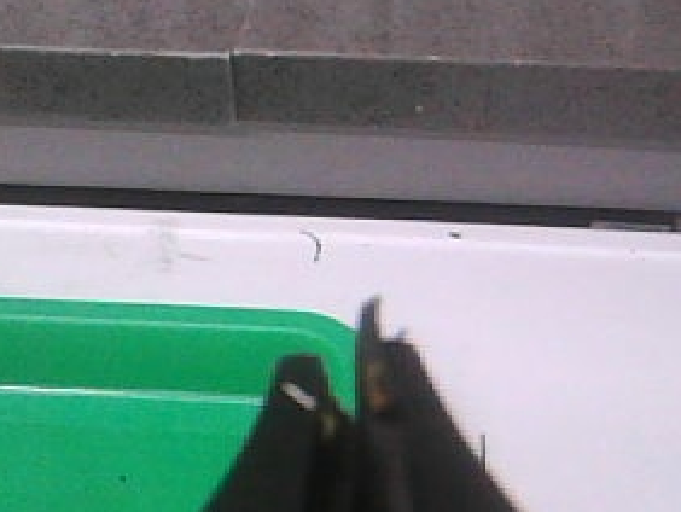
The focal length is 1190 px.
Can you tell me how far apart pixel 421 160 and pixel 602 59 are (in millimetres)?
104

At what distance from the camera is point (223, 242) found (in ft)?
1.947

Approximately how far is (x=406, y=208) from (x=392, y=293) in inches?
2.79

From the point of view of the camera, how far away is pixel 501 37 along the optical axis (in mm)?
562

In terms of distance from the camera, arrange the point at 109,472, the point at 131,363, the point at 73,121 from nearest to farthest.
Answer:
the point at 109,472 < the point at 131,363 < the point at 73,121

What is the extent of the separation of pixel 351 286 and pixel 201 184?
107 mm

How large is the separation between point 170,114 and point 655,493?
280 millimetres

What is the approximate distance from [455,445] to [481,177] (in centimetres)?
50.8

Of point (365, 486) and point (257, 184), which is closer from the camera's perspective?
point (365, 486)

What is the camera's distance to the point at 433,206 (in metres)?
0.613

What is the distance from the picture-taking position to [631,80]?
21.18 inches

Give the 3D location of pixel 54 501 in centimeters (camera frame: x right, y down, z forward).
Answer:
(-10.6, 9.0, 45.4)

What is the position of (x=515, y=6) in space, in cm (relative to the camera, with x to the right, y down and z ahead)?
(8.9, -12.6, 59.4)

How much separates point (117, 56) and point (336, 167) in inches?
4.87

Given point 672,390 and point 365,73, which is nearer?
point 672,390

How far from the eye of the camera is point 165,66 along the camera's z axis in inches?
22.04

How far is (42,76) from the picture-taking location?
0.571 meters

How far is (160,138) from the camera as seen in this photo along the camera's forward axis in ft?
1.962

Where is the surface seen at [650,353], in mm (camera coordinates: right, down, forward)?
(133, 41, 521)

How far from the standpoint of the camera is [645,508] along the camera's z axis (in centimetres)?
45.4

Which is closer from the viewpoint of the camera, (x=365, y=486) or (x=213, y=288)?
(x=365, y=486)

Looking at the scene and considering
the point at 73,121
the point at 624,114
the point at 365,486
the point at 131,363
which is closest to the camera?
the point at 365,486

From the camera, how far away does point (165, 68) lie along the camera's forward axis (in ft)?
1.840
